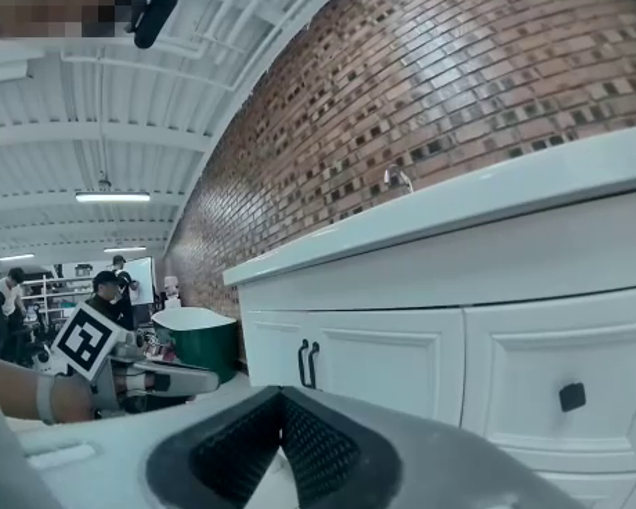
From the camera's viewpoint, is the spot at 140,242 closer in than the spot at 376,150? Reply YES or NO.
=> NO
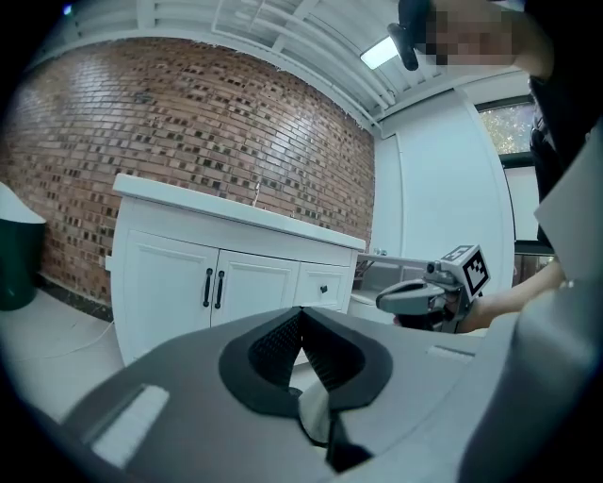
From the camera's viewpoint, is the spot at 202,245 closer in than the spot at 327,203? Reply YES or NO.
=> YES
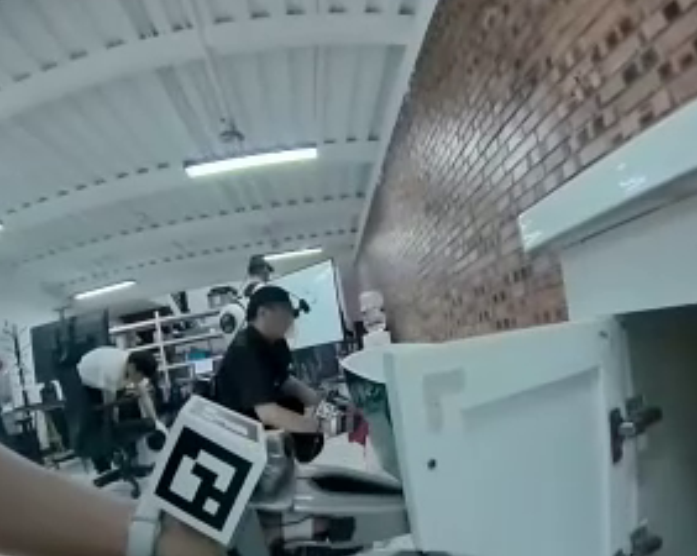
From the camera's viewpoint, is the spot at 228,245 closer in than the spot at 493,221? Reply YES or NO.
=> NO
